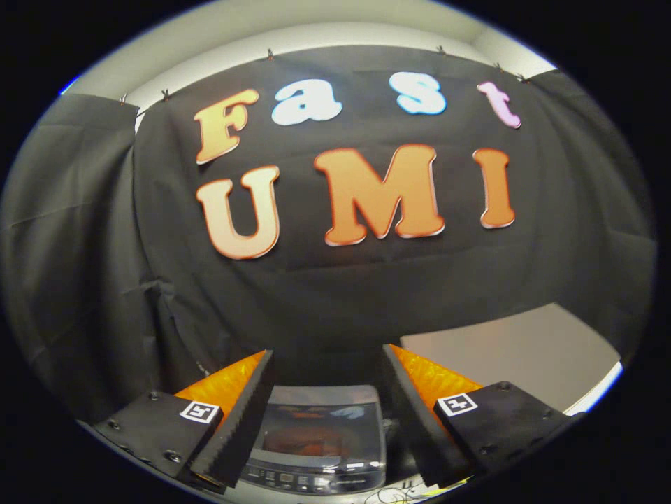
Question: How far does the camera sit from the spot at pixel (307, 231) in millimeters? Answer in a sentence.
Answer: The spot at pixel (307, 231) has a depth from the camera of 663 mm.

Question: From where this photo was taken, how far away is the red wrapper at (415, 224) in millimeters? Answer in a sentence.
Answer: I don't see the red wrapper anywhere in the frame.

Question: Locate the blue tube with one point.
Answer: I don't see the blue tube anywhere in the frame.

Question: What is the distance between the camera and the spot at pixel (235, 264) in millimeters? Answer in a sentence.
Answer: The camera is separated from the spot at pixel (235, 264) by 720 mm.

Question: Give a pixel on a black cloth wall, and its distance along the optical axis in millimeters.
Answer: (326, 295), 707 mm

